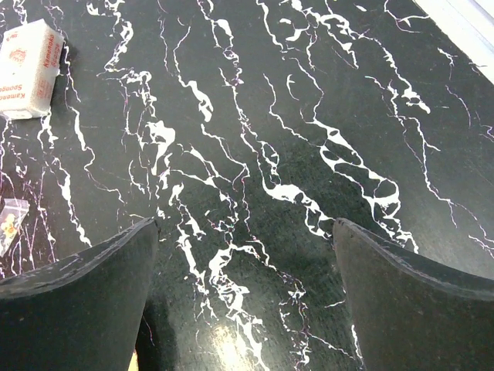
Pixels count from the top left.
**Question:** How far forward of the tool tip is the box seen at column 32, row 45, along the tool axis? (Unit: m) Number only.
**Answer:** 0.276

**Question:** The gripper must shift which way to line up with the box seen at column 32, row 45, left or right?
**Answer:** left

